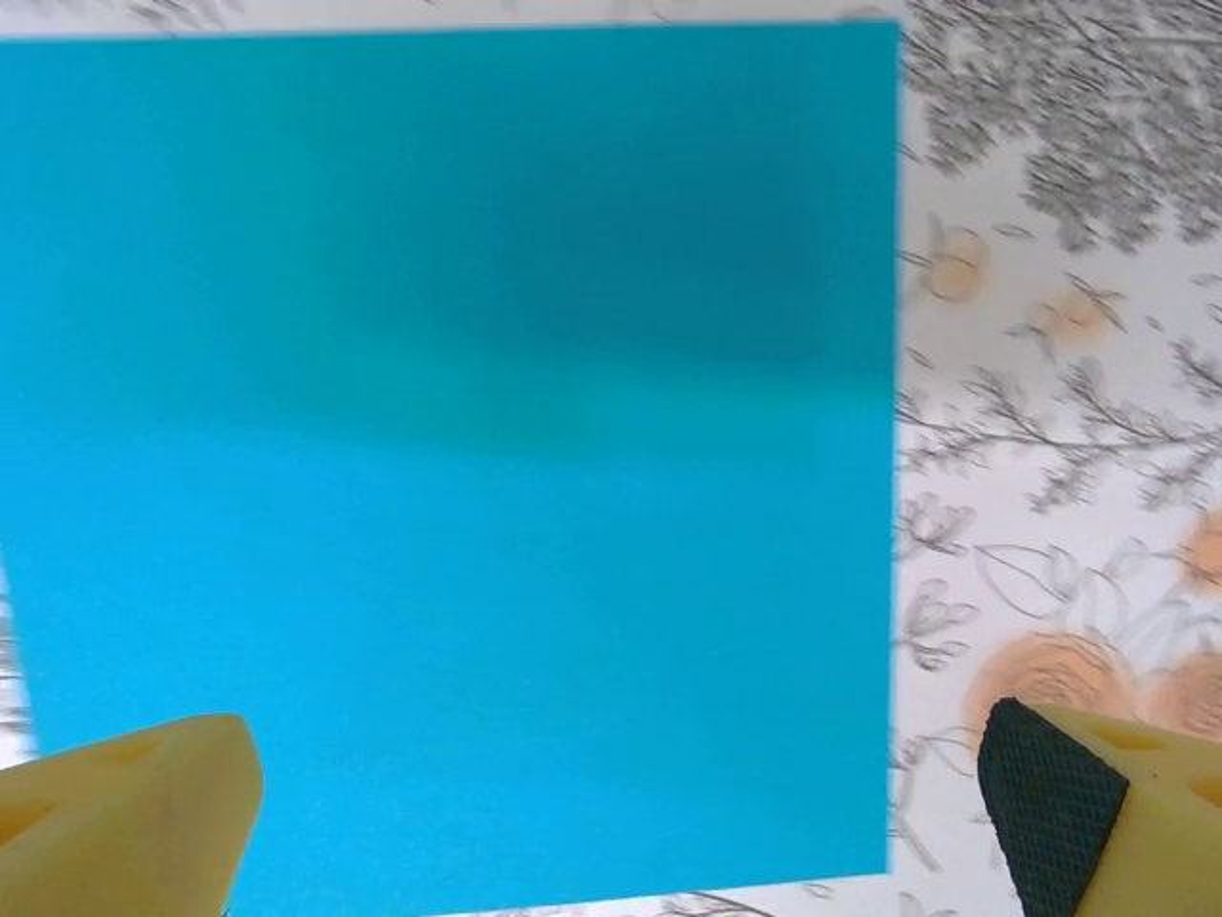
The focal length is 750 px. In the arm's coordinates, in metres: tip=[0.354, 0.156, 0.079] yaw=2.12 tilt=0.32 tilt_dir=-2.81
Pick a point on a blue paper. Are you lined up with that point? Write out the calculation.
Blue paper: at (447, 377)
Spot straight below the gripper: (599, 582)
Offset right in the picture: about -0.030 m
Offset up in the picture: about 0.045 m
Picture right, in the arm's axes = (cos(yaw), sin(yaw)) = (cos(2.12), sin(2.12)) = (-0.522, 0.853)
Picture up, in the arm's axes = (-sin(yaw), cos(yaw)) = (-0.853, -0.522)
Move = offset right * picture right + offset up * picture up = -0.030 * (-0.522, 0.853) + 0.045 * (-0.853, -0.522) = (-0.023, -0.049) m
Target = tip + move = (0.354, 0.156) + (-0.023, -0.049) = (0.331, 0.107) m
Length of the move = sqrt((-0.023)^2 + (-0.049)^2) = 0.054 m
Lined up (within 0.02 m)? 0.054 >= 0.02, so no
